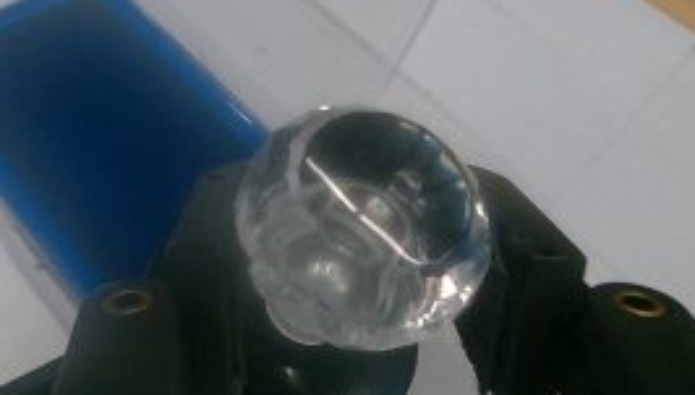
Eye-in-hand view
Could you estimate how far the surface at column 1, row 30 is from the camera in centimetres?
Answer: 20.3 cm
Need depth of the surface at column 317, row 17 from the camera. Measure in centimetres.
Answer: 25.8 cm
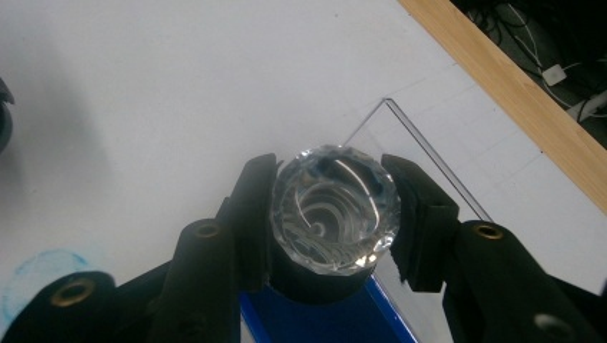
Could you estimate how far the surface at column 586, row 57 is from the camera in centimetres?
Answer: 132.5 cm
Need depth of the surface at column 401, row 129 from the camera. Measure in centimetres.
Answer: 27.8 cm
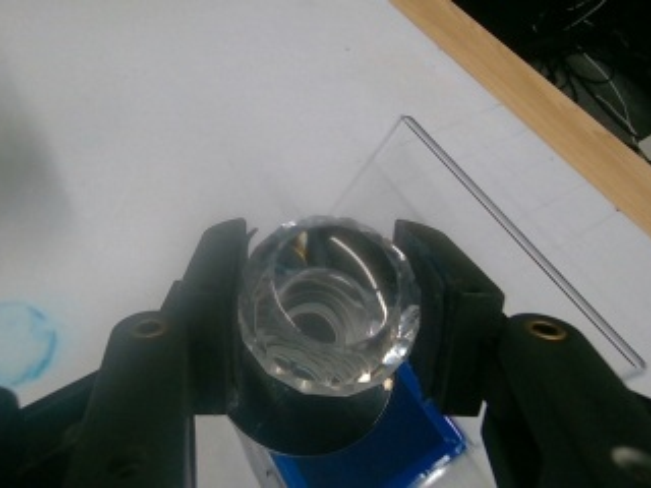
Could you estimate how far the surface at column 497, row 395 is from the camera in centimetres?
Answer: 7.6 cm
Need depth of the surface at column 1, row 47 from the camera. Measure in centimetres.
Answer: 30.6 cm
